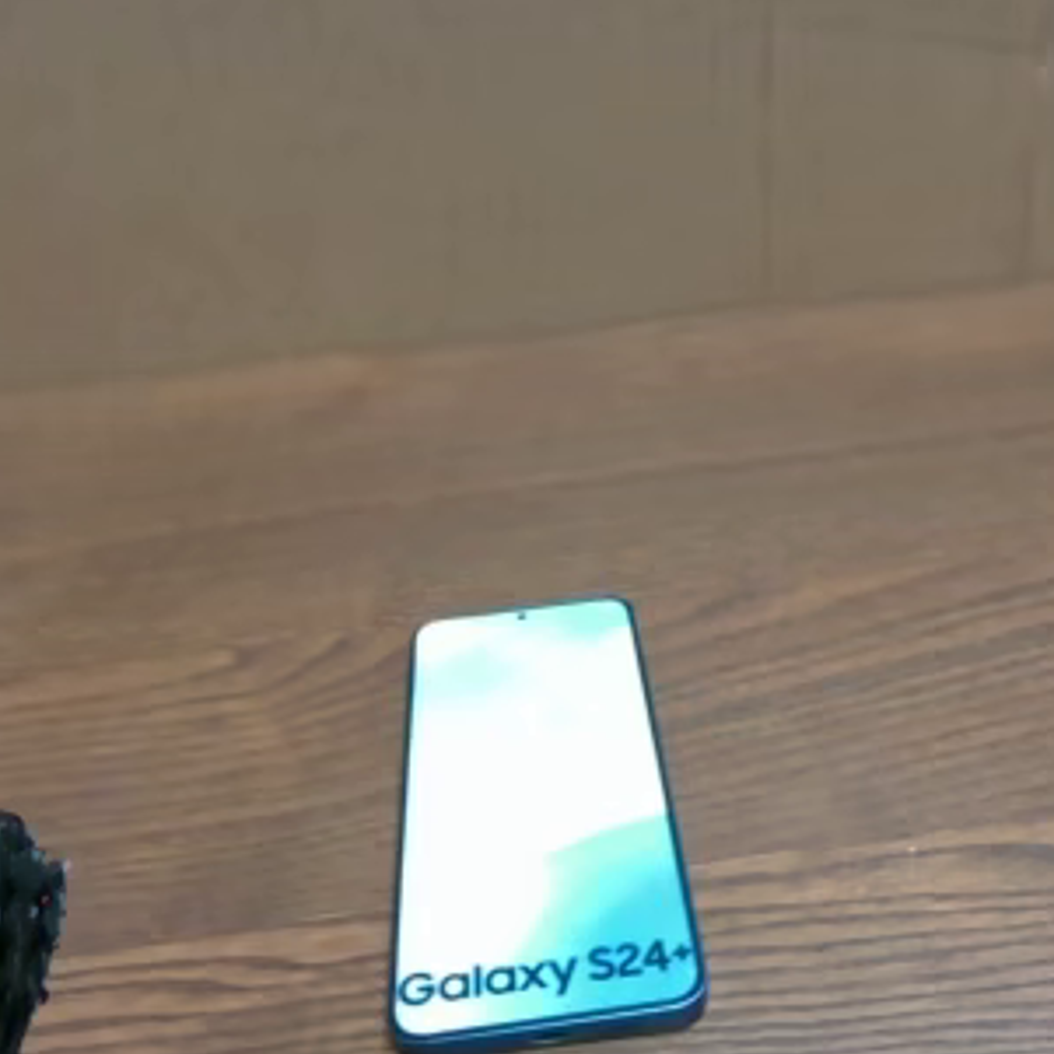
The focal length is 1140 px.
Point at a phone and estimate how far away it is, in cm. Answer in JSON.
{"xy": [548, 929], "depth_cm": 27.8}
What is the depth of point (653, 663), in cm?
37.6
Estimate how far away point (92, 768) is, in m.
0.352
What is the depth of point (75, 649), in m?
0.405
